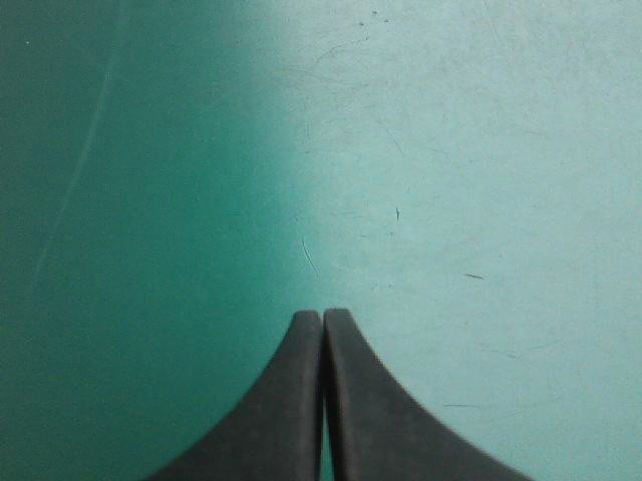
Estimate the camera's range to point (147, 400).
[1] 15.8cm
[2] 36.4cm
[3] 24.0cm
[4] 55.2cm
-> [3]
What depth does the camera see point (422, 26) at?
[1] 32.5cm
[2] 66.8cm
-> [1]
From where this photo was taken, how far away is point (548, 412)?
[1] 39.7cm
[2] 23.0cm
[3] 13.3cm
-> [2]
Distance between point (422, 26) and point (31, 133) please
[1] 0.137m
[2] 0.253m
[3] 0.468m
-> [2]
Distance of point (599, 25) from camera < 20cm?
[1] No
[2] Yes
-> [1]
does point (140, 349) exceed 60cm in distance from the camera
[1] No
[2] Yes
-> [1]
